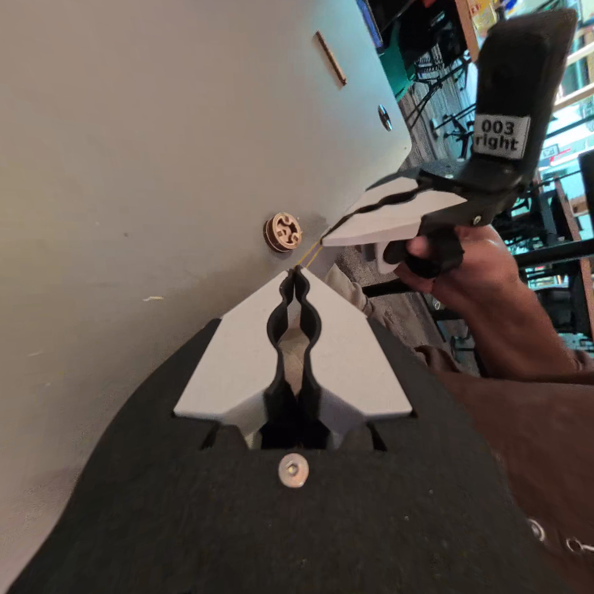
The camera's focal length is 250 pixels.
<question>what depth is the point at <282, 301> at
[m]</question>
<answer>Approximately 0.11 m.</answer>
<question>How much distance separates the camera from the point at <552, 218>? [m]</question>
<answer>Approximately 1.70 m.</answer>
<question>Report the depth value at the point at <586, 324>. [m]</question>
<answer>Approximately 1.53 m.</answer>
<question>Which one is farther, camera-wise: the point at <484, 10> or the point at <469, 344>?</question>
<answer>The point at <469, 344>.</answer>
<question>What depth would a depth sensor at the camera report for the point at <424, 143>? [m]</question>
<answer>Approximately 2.69 m.</answer>
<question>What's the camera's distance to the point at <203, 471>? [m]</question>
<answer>Approximately 0.05 m.</answer>
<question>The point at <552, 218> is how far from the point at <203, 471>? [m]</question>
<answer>Approximately 2.48 m.</answer>
